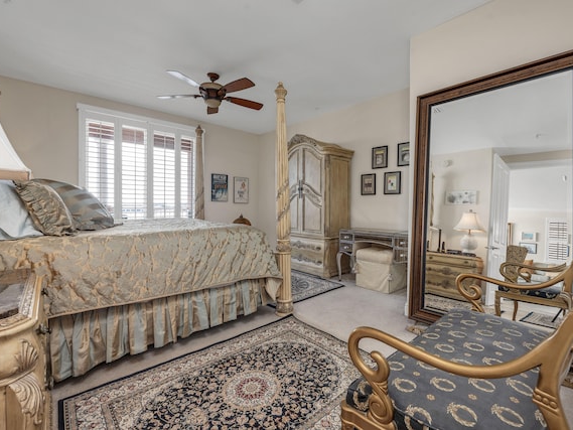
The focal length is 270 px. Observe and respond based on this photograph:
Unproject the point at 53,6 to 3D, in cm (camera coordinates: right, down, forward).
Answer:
(-193, -173, 232)

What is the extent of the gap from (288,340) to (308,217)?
242cm

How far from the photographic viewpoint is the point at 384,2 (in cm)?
223

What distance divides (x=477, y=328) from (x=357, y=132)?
145 inches

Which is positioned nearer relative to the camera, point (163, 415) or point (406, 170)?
point (163, 415)

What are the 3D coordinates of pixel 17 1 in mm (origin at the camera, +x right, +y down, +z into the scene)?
(-2169, -1723, 2255)

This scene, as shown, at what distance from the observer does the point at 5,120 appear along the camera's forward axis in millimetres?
3561

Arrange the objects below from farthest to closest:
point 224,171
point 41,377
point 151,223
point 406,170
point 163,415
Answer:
point 224,171, point 406,170, point 151,223, point 163,415, point 41,377

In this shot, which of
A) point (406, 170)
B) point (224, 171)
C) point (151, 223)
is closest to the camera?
point (151, 223)

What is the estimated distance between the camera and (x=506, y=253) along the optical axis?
6.80ft

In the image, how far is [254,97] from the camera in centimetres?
421

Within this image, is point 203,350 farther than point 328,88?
No

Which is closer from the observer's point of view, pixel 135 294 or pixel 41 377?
pixel 41 377

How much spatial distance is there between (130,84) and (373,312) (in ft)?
13.9

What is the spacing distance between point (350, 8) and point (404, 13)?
1.57ft

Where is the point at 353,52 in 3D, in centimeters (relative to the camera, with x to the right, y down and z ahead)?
(74, -177, 298)

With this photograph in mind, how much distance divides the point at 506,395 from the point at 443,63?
8.68 ft

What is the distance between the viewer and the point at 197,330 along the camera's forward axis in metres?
2.40

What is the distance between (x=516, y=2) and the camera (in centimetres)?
207

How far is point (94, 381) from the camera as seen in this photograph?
5.94 ft

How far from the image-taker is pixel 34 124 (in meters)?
3.73

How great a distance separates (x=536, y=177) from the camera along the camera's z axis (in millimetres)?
1960

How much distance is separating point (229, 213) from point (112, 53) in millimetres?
3348
